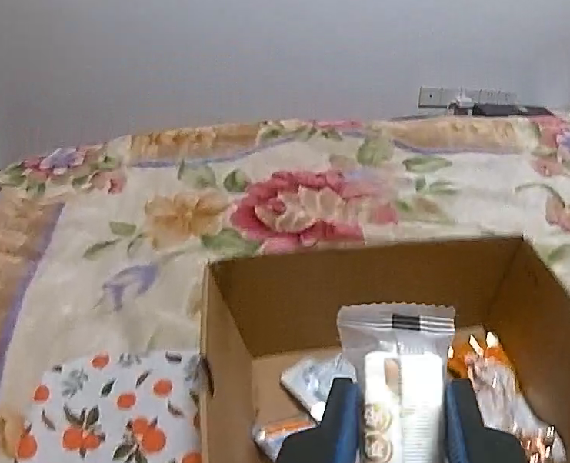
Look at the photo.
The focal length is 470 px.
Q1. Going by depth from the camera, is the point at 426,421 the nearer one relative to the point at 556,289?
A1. Yes.

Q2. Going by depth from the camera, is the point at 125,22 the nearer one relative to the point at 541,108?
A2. Yes.

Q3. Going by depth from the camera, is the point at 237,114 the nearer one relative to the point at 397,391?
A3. No.

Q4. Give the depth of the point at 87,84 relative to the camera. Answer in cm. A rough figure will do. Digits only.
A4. 162

